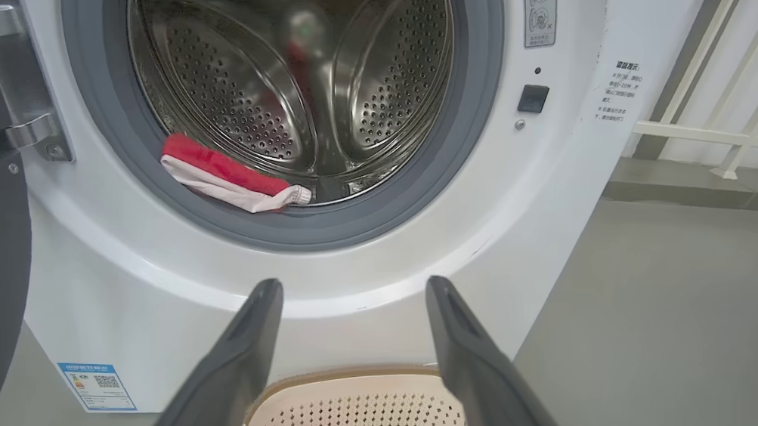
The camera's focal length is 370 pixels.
Query: Where would you grab the cloth @ (199, 166), its right or left side, to pull it out toward the nearest side edge of the image?
Result: left
Query: Mirror this picture across its vertical midline: is the cloth @ (199, 166) now left or right of centre?
Result: right
